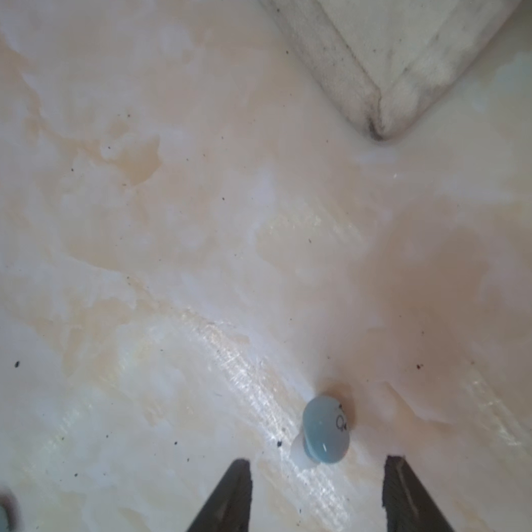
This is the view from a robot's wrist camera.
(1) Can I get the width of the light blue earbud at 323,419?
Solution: 1.5 centimeters, roughly.
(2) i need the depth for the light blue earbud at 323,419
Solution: Estimated at 11.6 centimeters.
